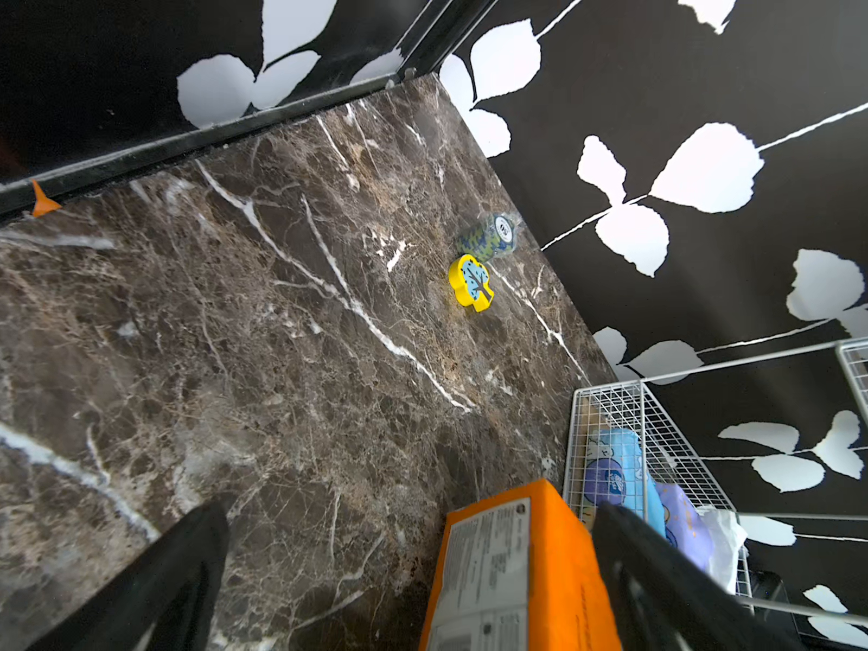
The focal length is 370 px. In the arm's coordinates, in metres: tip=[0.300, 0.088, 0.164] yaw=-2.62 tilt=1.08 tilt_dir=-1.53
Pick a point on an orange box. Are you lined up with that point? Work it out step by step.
Orange box: at (519, 595)
Spot straight below the gripper: (236, 508)
Offset right in the picture ≈ 0.124 m
Offset up in the picture ≈ -0.039 m
Picture right, in the arm's axes = (cos(yaw), sin(yaw)) = (cos(-2.62), sin(-2.62)) = (-0.867, -0.498)
Picture up, in the arm's axes = (-sin(yaw), cos(yaw)) = (0.498, -0.867)
Move = offset right * picture right + offset up * picture up = 0.124 * (-0.867, -0.498) + (-0.039) * (0.498, -0.867) = (-0.127, -0.028) m
New position = tip + move = (0.300, 0.088) + (-0.127, -0.028) = (0.173, 0.060) m
Distance to move = sqrt((-0.127)^2 + (-0.028)^2) = 0.130 m
Lined up (within 0.02 m)? 0.130 >= 0.02, so no
